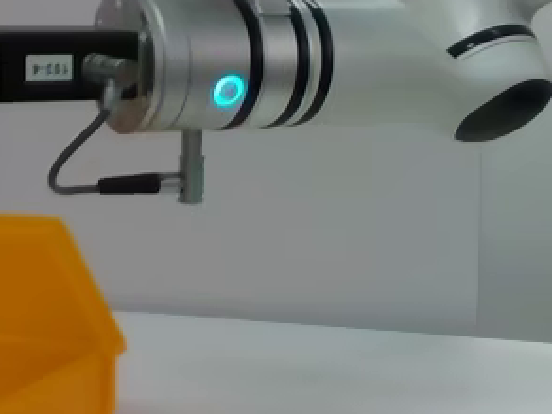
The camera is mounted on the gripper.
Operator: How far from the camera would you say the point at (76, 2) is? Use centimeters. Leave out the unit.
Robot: 89
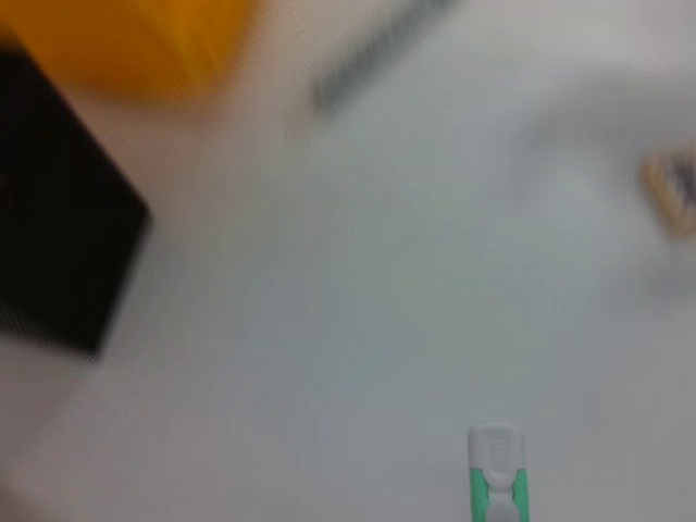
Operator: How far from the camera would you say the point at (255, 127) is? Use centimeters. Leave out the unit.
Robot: 32
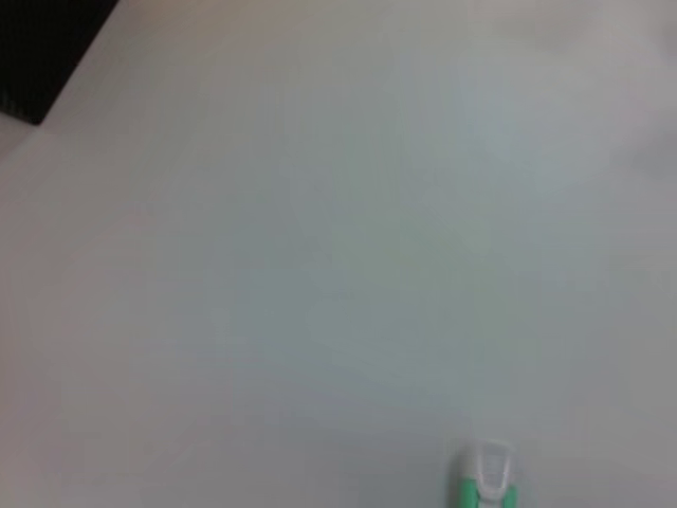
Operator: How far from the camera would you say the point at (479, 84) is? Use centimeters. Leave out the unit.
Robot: 24
